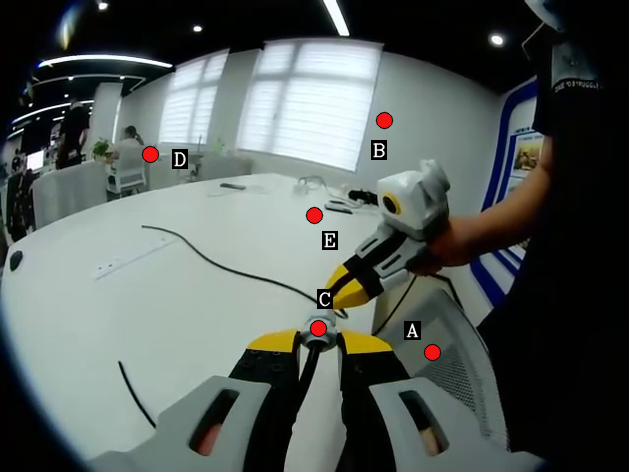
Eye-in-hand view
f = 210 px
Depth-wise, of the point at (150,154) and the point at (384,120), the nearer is the point at (384,120).
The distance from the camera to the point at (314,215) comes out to 104 centimetres.
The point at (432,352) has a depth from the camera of 24 centimetres.
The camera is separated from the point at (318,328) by 11 centimetres.
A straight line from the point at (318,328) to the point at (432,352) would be 25 centimetres long.
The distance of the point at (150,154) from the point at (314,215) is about 351 centimetres.
